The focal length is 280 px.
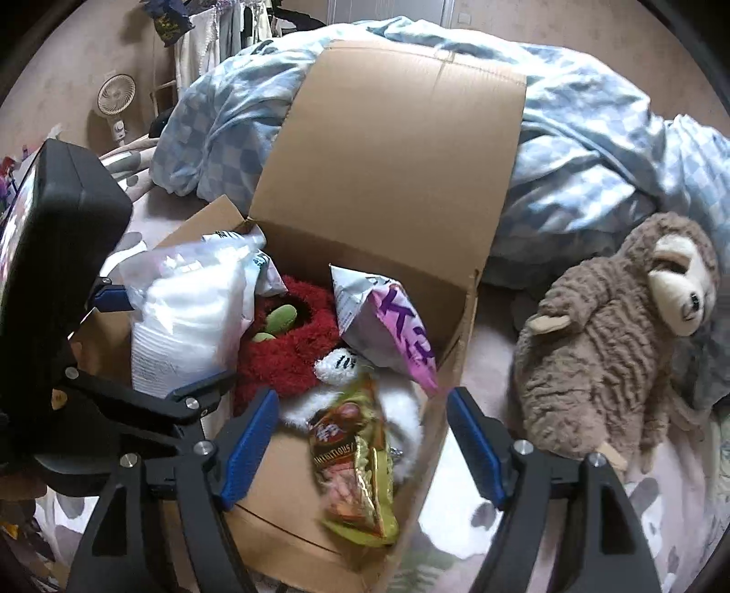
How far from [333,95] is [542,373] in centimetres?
32.0

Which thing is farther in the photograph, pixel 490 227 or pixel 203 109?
pixel 203 109

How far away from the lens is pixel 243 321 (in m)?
0.188

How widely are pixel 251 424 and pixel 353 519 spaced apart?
0.120 meters

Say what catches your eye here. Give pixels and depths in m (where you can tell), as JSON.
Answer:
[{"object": "red fuzzy plush", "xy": [292, 351], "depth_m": 0.201}, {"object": "small fan", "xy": [117, 98]}, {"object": "brown plush sloth", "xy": [612, 347]}, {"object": "blue checkered duvet", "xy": [593, 160]}]

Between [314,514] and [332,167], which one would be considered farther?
[332,167]

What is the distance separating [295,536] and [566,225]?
369mm

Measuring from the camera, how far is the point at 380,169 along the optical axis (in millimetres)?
221

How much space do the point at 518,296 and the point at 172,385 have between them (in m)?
0.388

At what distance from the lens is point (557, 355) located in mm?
186

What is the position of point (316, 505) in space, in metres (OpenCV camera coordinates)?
(-0.035, 0.148, 0.179)

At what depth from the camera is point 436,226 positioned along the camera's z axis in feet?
0.718

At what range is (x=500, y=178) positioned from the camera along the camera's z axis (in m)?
0.200

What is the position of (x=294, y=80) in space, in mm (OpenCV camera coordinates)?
(-73, -250, 216)

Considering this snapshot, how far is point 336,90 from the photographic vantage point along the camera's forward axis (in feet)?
0.707

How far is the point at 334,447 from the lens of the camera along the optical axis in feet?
0.582

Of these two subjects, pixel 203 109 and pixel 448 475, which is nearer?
pixel 448 475

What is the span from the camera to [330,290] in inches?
10.26
